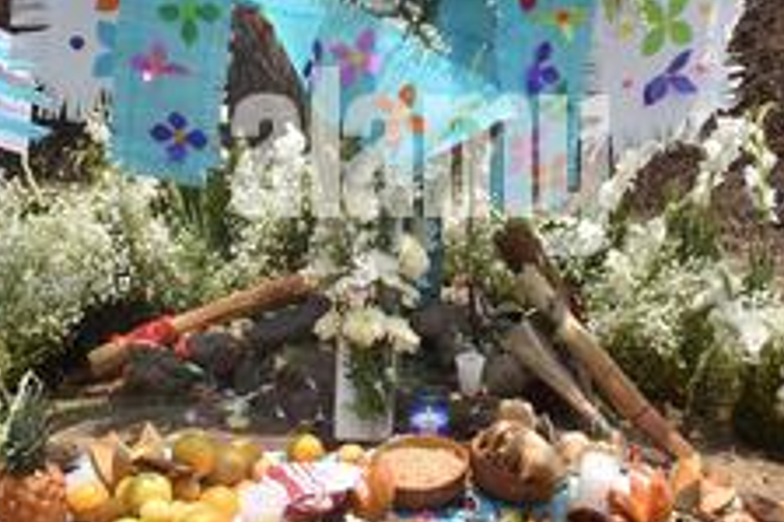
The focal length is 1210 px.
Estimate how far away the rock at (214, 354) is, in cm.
500.8
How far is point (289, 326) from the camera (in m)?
5.086
